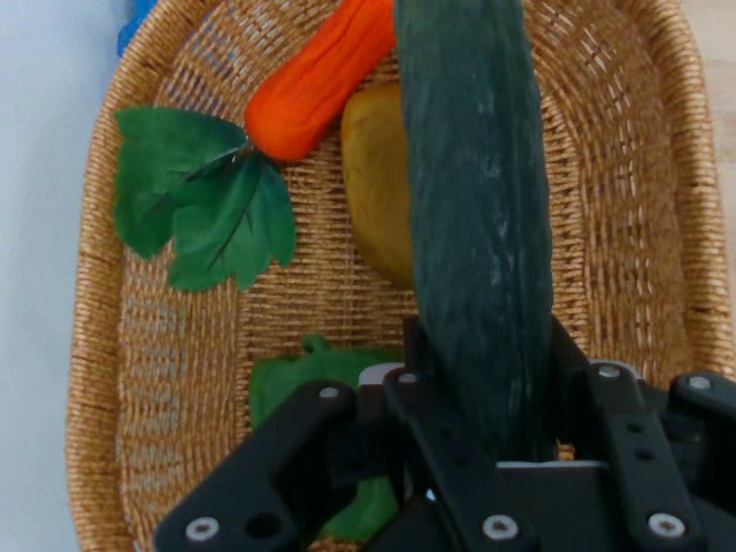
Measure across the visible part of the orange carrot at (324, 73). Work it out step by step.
Physical span ~ 3.1 cm
Opposite edges: (298, 53), (350, 94)
Span in pixels = sqrt((350 - 298)**2 + (94 - 53)**2) = 66 px
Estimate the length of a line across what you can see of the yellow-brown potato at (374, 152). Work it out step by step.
Physical span ~ 8.5 cm
Opposite edges: (370, 87), (382, 273)
Span in pixels = sqrt((382 - 370)**2 + (273 - 87)**2) = 186 px
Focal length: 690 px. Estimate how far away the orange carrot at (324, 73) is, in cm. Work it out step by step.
Depth = focal length * physical span / span in pixels = 690 * 3.1 / 66 = 32.4 cm
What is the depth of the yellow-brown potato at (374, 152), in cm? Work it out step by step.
Depth = focal length * physical span / span in pixels = 690 * 8.5 / 186 = 31.5 cm
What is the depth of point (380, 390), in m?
0.157
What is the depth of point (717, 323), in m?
0.235
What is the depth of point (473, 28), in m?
0.154
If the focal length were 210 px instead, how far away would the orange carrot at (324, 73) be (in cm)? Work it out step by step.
Depth = focal length * physical span / span in pixels = 210 * 3.1 / 66 = 9.9 cm
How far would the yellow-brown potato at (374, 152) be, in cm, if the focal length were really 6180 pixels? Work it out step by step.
Depth = focal length * physical span / span in pixels = 6180 * 8.5 / 186 = 282.4 cm
